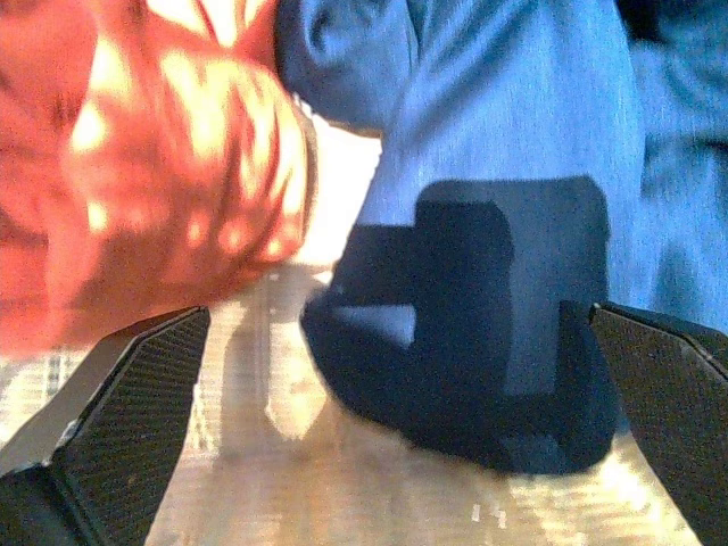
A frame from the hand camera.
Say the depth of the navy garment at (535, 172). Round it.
12 cm
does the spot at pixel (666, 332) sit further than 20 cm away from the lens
no
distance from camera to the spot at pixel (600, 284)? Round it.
12 cm
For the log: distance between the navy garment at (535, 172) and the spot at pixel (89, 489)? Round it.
12 cm
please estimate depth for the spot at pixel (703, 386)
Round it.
7 cm
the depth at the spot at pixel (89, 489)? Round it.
6 cm
